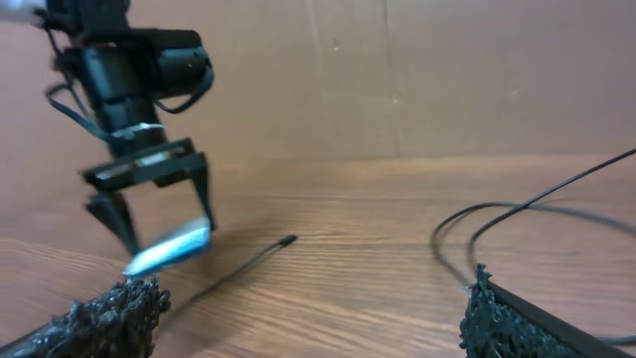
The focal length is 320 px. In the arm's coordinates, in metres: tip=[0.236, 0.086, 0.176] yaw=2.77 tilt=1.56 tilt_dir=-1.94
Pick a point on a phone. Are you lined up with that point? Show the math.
Phone: at (170, 247)
Going straight down, the gripper lands: below the image
Gap right in the image ~ -0.153 m
Gap up in the image ~ 0.167 m
Image right, in the arm's axes = (cos(yaw), sin(yaw)) = (cos(2.77), sin(2.77)) = (-0.932, 0.363)
Image up, in the arm's axes = (-sin(yaw), cos(yaw)) = (-0.363, -0.932)
Move = gap right * image right + gap up * image up = -0.153 * (-0.932, 0.363) + 0.167 * (-0.363, -0.932) = (0.082, -0.211) m
Target = tip + move = (0.236, 0.086) + (0.082, -0.211) = (0.318, -0.125) m
Length of the move = sqrt(0.082**2 + (-0.211)**2) = 0.226 m
Lined up (within 0.02 m)? 0.226 >= 0.02, so no
